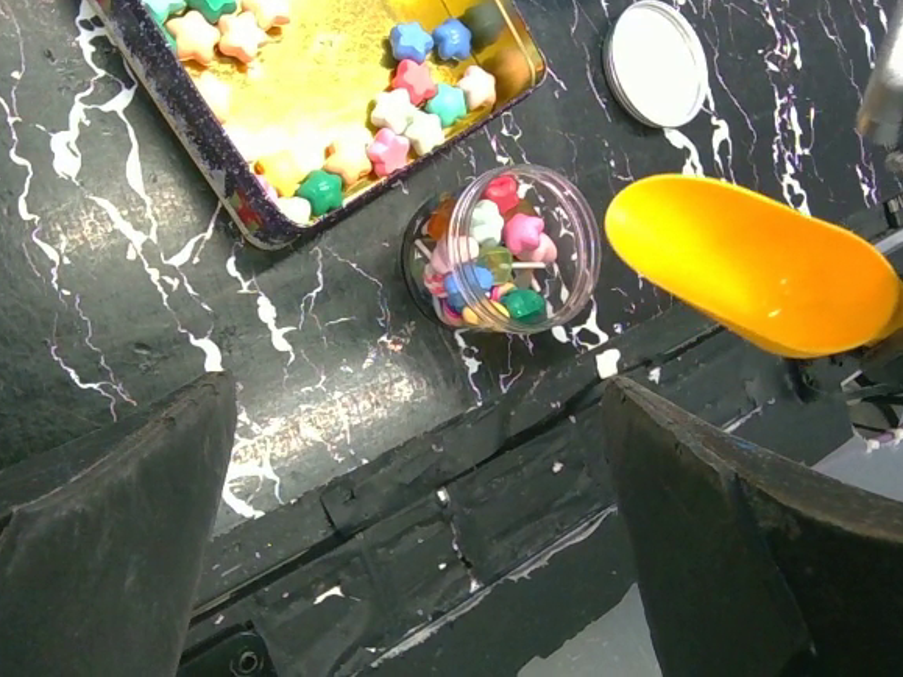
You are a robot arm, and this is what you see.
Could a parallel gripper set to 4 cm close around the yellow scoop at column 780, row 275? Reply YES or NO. NO
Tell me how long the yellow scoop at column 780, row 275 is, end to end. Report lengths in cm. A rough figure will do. 12 cm
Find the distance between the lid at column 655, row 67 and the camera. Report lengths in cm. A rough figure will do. 45 cm
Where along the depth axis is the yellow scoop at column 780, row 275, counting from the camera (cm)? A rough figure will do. 31 cm
